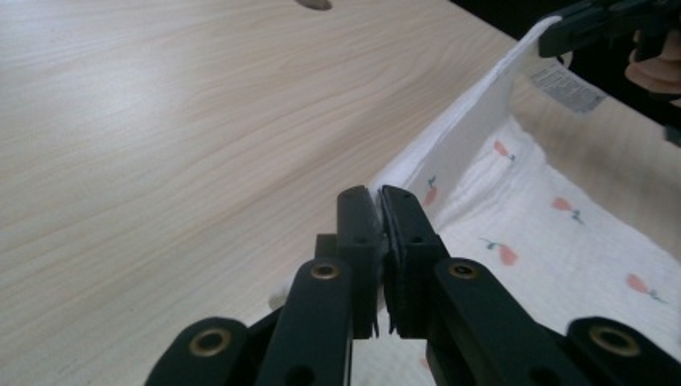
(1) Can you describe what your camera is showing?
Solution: Black gripper fingers hold a white cloth with small reddish-pink prints over a light wood-grain table, while another black gripper holds the cloth at the upper right.
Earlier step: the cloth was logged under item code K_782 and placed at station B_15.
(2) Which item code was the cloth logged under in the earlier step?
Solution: K_782
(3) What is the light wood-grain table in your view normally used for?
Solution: Putting things on or working at
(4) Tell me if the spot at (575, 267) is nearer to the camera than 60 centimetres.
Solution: yes
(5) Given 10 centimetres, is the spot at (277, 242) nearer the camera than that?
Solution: no
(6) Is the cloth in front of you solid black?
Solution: No, it isn't.
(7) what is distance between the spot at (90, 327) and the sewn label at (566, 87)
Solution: 35.8 centimetres
